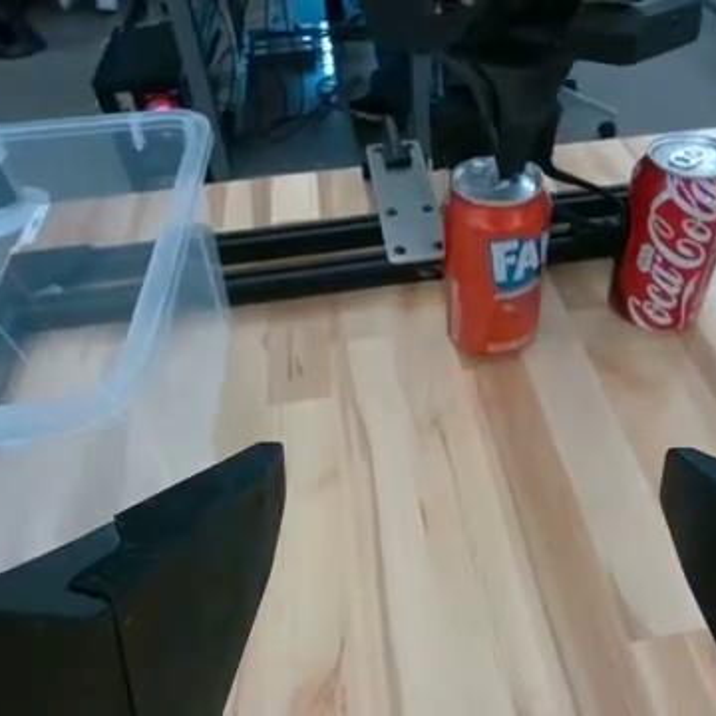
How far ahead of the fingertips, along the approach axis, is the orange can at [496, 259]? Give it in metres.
0.290 metres
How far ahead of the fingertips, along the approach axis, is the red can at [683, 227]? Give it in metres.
0.303 metres
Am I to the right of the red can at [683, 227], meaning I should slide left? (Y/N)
N
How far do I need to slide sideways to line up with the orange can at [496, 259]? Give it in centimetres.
3.5 centimetres right
